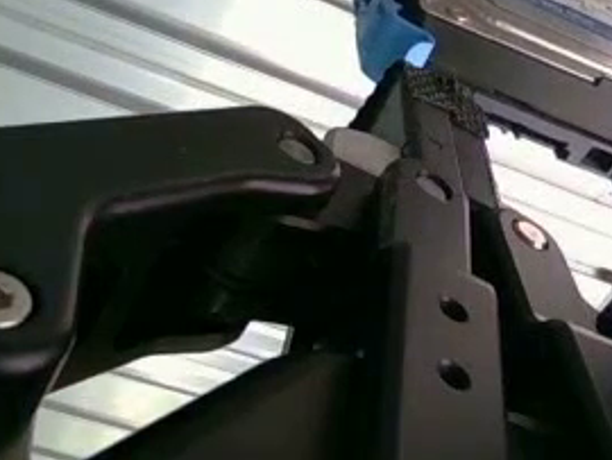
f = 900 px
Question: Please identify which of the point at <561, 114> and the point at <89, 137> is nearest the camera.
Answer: point at <89, 137>

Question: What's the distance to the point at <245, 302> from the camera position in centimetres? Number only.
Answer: 11.0

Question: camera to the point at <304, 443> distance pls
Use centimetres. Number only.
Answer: 8.0

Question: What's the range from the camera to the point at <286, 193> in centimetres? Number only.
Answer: 10.6

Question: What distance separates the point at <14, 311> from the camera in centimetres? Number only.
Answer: 7.3

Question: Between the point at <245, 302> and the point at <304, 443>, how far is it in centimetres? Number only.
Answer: 3.2

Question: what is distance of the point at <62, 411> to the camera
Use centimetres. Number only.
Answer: 50.4

